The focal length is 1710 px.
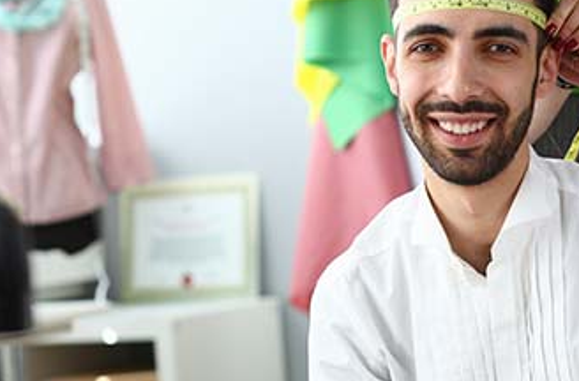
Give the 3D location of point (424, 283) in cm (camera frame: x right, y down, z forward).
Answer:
(15, 10, 190)

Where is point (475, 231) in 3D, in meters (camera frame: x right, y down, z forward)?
(0.21, 0.05, 1.94)

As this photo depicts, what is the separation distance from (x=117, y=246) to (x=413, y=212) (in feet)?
7.82

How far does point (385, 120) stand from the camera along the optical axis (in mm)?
3738

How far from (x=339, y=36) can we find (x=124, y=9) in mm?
862

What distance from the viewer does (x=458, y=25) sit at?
6.29 feet

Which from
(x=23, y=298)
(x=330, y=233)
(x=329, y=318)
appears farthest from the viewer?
(x=330, y=233)

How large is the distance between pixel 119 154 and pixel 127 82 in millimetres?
174

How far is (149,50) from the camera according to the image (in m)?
4.30

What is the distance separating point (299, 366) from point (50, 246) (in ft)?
2.22

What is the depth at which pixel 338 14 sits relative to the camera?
364 centimetres

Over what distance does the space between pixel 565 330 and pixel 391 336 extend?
19 centimetres

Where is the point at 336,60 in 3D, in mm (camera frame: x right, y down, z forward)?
(99, -276, 3656)

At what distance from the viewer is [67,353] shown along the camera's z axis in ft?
13.0

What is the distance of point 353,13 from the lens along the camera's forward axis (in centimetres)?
364

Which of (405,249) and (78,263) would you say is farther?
(78,263)

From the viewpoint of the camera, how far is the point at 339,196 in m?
3.81

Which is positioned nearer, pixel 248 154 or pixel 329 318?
pixel 329 318

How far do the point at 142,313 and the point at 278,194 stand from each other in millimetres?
520

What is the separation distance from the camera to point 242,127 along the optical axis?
4212mm

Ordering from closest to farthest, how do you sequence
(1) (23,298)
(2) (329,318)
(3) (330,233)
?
(1) (23,298) < (2) (329,318) < (3) (330,233)

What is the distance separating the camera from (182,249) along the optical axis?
4179mm

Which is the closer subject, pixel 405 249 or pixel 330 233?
pixel 405 249
